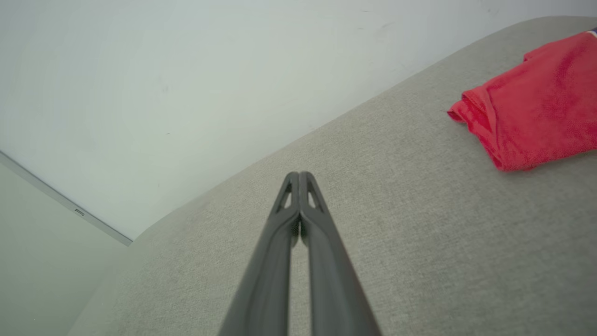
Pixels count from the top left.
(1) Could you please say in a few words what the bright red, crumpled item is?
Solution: A piece of red cloth
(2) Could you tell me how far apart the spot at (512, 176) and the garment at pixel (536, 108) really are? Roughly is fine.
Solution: 62 mm
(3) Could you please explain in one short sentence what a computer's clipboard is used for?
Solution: A clipboard temporarily holds copied or cut data so that it can be pasted elsewhere.
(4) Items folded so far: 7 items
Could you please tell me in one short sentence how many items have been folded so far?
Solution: So far, 7 items have been folded.
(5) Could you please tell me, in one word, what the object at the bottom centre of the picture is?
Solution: Gripper
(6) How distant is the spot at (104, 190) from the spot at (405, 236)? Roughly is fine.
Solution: 1069 mm
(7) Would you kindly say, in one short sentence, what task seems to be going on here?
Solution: The gripper seems to be getting ready to handle a piece of fabric.
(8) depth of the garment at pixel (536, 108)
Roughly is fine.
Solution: 178 mm
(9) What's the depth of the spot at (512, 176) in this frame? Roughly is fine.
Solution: 173 mm
